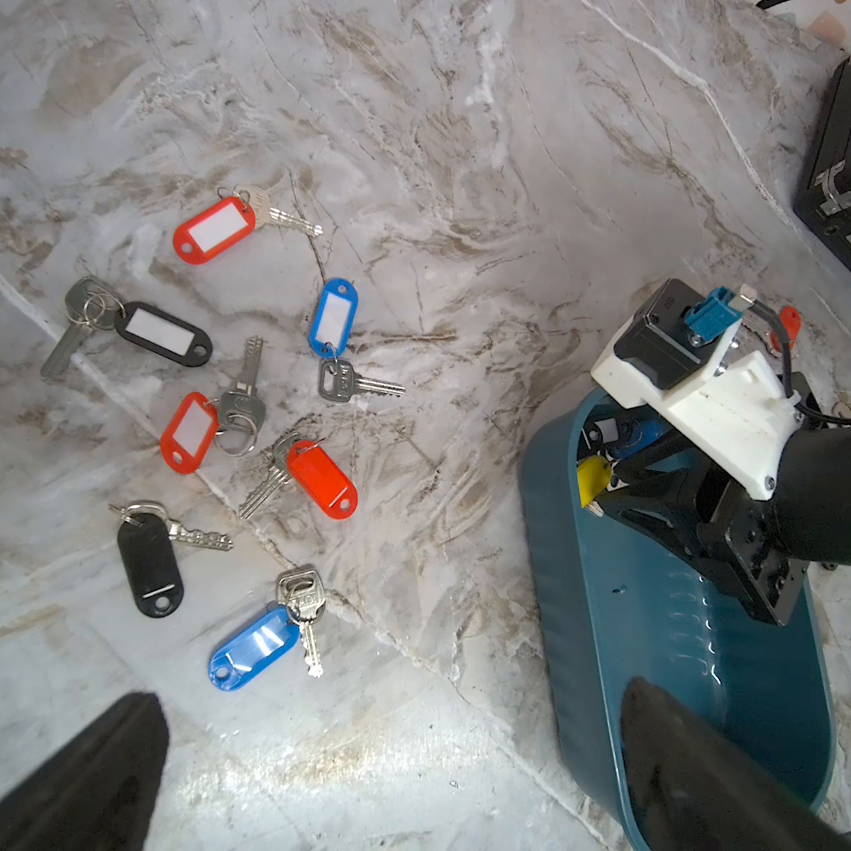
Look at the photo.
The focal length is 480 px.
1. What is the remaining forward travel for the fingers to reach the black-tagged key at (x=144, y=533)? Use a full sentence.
To be level with the black-tagged key at (x=144, y=533), the gripper must still advance 12.8 centimetres.
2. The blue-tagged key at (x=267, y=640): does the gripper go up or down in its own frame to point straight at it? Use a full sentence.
To aim directly at the blue-tagged key at (x=267, y=640), the end effector must shift, in its own frame, down.
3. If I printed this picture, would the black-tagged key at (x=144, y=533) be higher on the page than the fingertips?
Yep.
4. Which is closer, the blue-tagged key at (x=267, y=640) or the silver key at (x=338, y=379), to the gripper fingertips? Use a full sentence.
Of the blue-tagged key at (x=267, y=640) and the silver key at (x=338, y=379), the one closer to the gripper's fingertips is the blue-tagged key.
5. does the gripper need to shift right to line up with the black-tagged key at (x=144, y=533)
Nope.
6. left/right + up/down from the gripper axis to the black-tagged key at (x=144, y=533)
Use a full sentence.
Aligning the claw with the black-tagged key at (x=144, y=533) in the gripper frame takes 12.2 centimetres left and 5.5 centimetres down.
